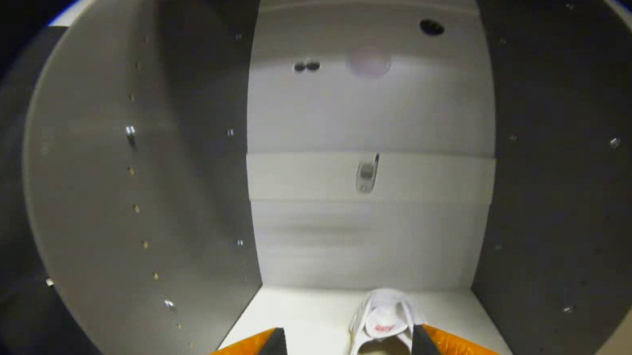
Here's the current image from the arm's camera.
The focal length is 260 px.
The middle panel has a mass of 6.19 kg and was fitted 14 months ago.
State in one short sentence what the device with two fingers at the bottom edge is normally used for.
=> It is used for grasping and holding objects.
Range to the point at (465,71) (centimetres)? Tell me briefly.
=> The point at (465,71) has a depth from the camera of 31.5 centimetres.
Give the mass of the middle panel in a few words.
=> 6.19 kg
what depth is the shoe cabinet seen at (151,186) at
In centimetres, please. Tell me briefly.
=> The distance between the lens and the shoe cabinet seen at (151,186) is 19.3 centimetres.
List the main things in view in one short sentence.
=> There are dark grey side panels with small holes, pale panels between them, a white item with red markings, and orange gripper fingers.
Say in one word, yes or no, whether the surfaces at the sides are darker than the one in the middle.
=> Yes
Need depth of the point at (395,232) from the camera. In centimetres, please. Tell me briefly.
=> Along the camera's viewing axis, the point at (395,232) is 36.9 centimetres out.
